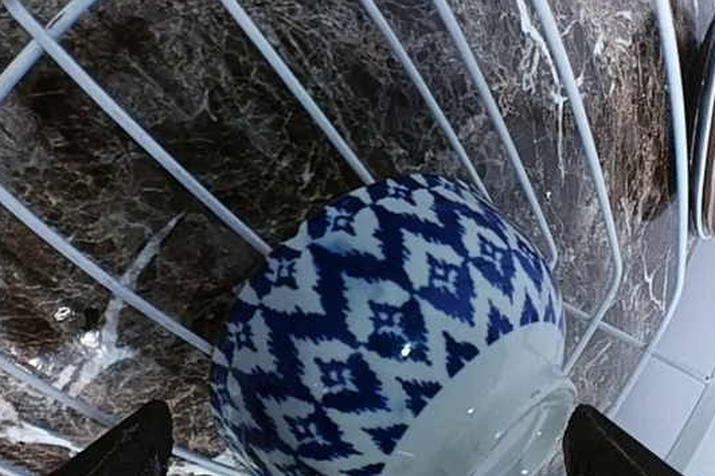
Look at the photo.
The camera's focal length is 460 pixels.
- L/R offset from the jaws to the navy-zigzag bowl near (394, 324): right by 5 millimetres
- approach-axis distance from the fingertips to the navy-zigzag bowl near (394, 324): 9 millimetres
- the navy-zigzag bowl near (394, 324) offset above or below gripper aim (wrist camera): up by 27 millimetres
